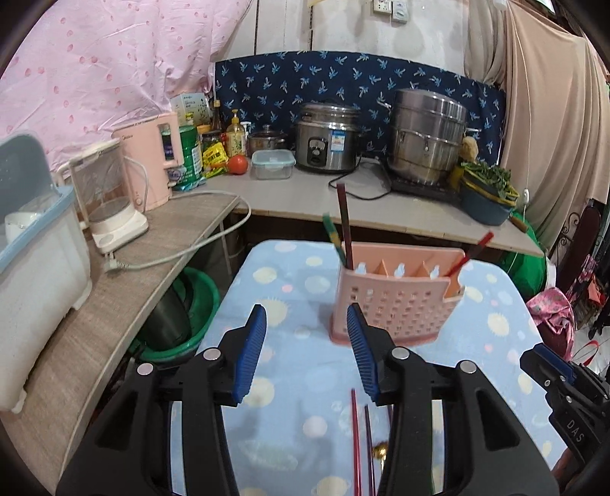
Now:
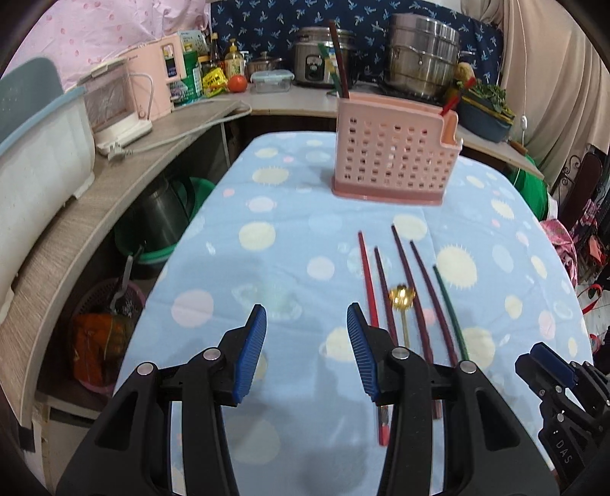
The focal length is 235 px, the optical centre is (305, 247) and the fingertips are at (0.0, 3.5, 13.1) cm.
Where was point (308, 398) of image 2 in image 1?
out of view
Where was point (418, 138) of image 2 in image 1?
[420, 299]
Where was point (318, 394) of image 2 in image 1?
out of view
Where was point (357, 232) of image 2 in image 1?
[350, 389]
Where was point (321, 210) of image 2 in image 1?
[318, 364]
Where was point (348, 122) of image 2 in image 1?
[350, 290]
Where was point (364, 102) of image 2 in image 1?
[368, 275]
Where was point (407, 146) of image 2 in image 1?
[408, 306]
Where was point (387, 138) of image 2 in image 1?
[388, 303]
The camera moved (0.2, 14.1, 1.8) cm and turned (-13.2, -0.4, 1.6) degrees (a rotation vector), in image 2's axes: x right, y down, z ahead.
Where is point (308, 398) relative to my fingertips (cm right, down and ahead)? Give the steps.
Same point in image 1: out of view, so can't triangulate
Estimated depth ≈ 16.5 cm
Right of the camera ≈ 0.2 cm
Down from the camera ≈ 12.5 cm
Offset = (right, down, depth) - fingertips = (0.2, 12.5, 16.5) - (0.0, 3.5, 13.1) = (0.2, 9.0, 3.4) cm
If I closed now, would that point be between the fingertips? no
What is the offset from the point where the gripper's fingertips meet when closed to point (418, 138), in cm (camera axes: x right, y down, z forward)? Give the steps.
Same point in image 1: (420, 299)
Lens distortion: too large to triangulate
Estimated depth ≈ 25.5 cm
Right of the camera ≈ 14.5 cm
Down from the camera ≈ -14.1 cm
Offset = (right, down, depth) - fingertips = (14.5, -14.1, 25.5) - (0.0, 3.5, 13.1) = (14.5, -17.6, 12.4) cm
If I closed now, would that point be between the fingertips? no
